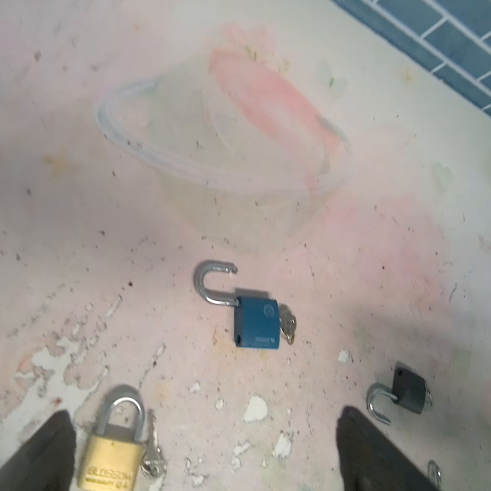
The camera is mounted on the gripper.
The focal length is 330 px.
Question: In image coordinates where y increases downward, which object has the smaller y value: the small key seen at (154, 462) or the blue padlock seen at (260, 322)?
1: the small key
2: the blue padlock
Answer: 2

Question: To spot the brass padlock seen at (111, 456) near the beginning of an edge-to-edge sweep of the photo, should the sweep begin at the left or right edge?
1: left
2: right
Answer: 1

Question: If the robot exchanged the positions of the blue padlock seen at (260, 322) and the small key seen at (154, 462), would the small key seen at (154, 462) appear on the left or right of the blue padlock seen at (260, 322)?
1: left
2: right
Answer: 2

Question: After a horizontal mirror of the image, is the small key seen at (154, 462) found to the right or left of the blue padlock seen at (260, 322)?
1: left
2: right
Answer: 2

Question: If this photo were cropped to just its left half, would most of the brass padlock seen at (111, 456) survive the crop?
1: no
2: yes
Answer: 2

